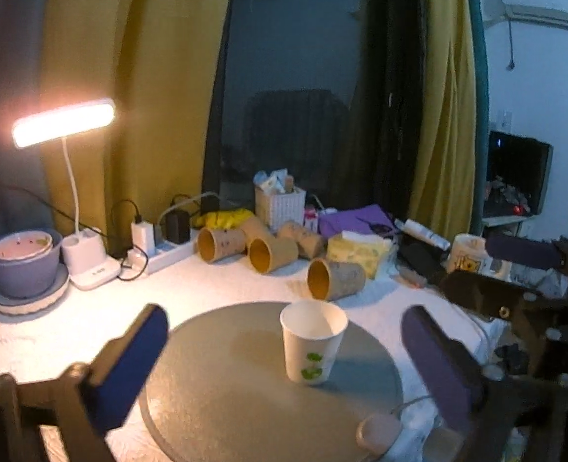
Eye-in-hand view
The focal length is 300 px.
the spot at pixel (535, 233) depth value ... 150.6 cm
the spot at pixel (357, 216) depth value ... 79.2 cm
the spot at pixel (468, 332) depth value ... 40.6 cm
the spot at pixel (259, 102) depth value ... 79.0 cm
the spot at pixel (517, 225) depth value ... 131.2 cm
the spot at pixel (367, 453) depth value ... 22.7 cm
